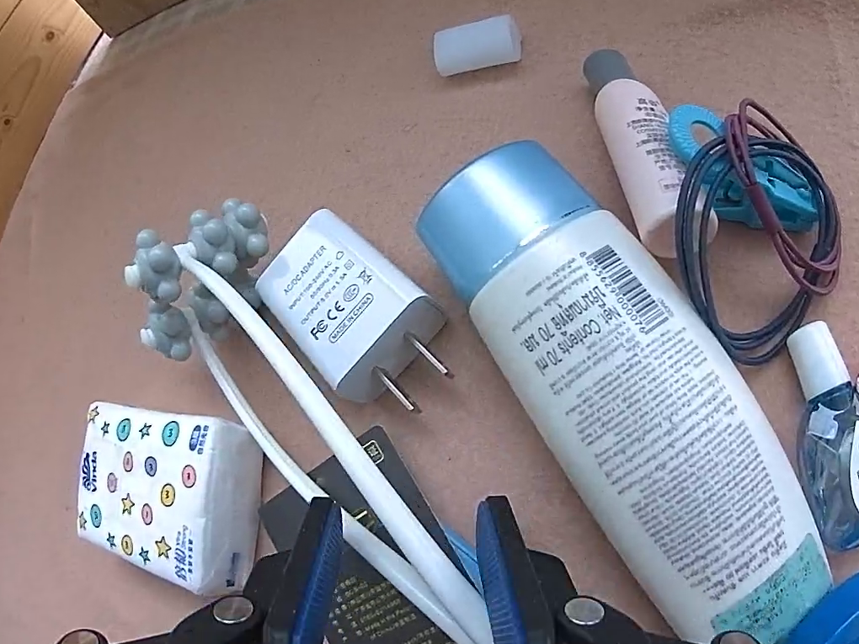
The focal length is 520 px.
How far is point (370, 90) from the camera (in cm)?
17.3
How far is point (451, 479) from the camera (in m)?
0.133
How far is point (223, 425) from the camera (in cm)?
14.2
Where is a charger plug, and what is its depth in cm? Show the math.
Pixel: (341, 300)
Endpoints: (316, 368), (401, 272)
Apparent size = sqrt((401 - 316)^2 + (368 - 272)^2) = 128 px
Physical size: about 3.2 cm
Distance from the camera = focal length * physical size / apparent size = 520 * 3.2 / 128 = 13.0 cm
